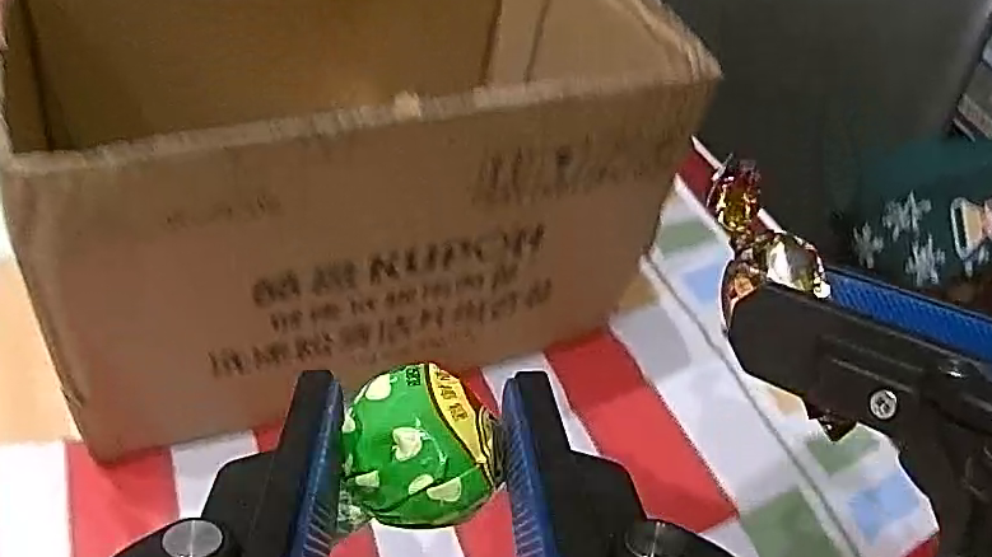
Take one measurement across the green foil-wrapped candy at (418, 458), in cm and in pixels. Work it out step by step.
Actual size ≈ 2.5 cm
Opposite edges: (413, 365), (422, 527)
Apparent size = √((422 − 413)² + (527 − 365)²) = 162 px
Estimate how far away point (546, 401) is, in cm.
11.2
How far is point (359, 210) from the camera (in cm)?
22.7
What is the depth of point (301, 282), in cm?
24.0
